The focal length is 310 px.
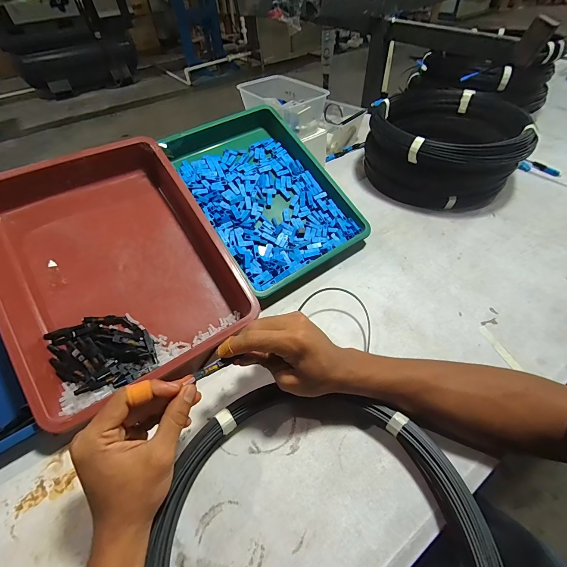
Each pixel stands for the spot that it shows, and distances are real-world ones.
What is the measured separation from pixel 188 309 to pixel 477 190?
0.53 meters

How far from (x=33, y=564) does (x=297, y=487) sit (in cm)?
24.4

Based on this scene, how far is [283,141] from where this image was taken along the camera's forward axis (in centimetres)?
57.3

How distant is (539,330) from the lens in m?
0.39

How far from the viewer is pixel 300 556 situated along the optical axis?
0.27 meters

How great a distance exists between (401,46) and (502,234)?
62.3 centimetres

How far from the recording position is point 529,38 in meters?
0.55

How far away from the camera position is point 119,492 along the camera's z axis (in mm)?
231

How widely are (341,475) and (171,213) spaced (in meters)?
0.42

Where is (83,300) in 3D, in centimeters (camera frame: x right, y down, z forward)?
(-26.9, 2.2, 41.1)

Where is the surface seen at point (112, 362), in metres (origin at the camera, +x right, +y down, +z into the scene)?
(-0.211, 0.098, 0.377)

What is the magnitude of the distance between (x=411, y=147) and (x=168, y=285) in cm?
45.2

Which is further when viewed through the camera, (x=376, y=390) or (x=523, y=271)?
(x=523, y=271)

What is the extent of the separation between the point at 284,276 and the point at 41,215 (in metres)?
0.37

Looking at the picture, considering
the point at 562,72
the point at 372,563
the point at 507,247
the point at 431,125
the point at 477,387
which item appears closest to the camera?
the point at 372,563

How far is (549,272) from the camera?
455 millimetres

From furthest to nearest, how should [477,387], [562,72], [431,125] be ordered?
[562,72]
[431,125]
[477,387]

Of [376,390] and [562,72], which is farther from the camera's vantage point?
[562,72]

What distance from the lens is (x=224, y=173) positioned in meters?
0.52

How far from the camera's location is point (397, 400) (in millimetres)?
312

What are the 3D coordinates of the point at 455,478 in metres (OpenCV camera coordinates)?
(0.152, 0.172, 0.270)

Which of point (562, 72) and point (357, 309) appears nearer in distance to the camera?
point (357, 309)

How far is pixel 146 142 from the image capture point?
477mm
